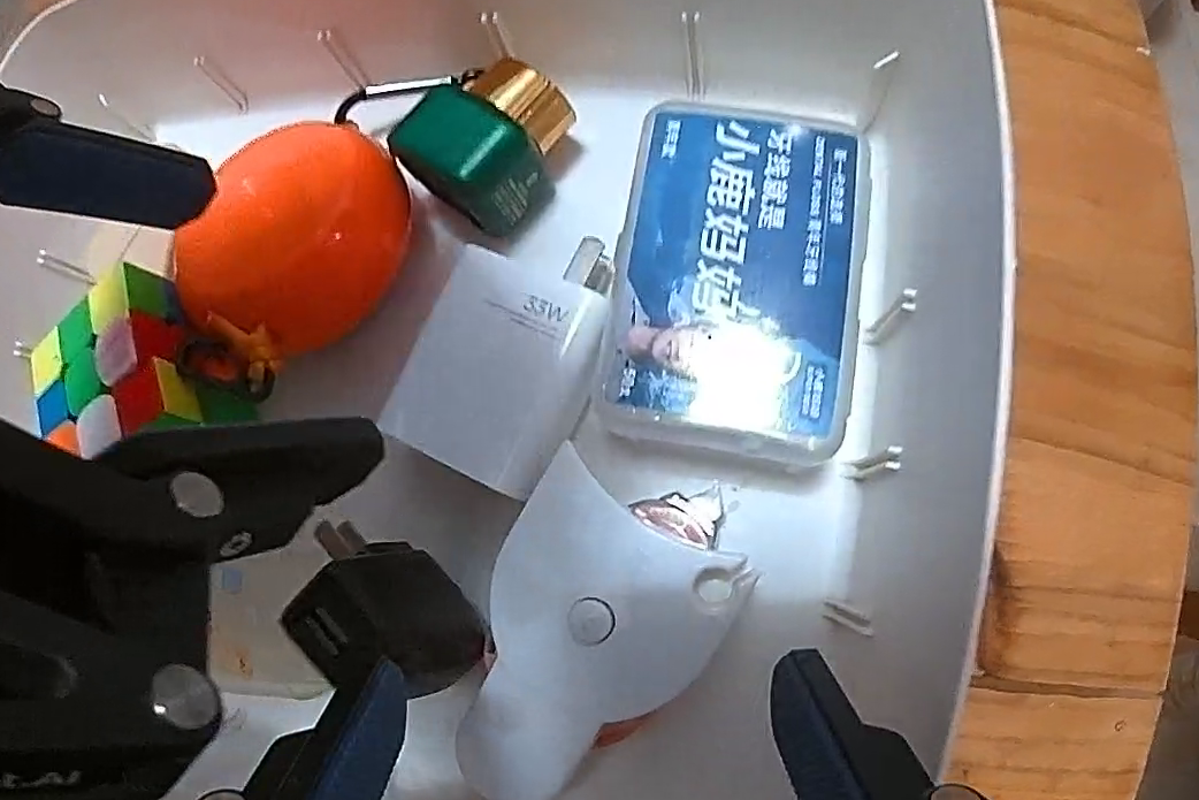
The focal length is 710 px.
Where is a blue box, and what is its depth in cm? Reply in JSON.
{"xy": [742, 279], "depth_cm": 15.4}
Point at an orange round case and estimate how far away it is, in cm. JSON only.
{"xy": [293, 238], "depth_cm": 16.6}
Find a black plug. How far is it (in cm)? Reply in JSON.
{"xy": [386, 607], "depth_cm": 14.6}
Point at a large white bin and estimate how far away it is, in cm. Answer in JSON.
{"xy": [926, 48], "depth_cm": 13.2}
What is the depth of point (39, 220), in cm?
19.9
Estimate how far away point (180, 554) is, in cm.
7.3
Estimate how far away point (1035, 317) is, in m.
0.173
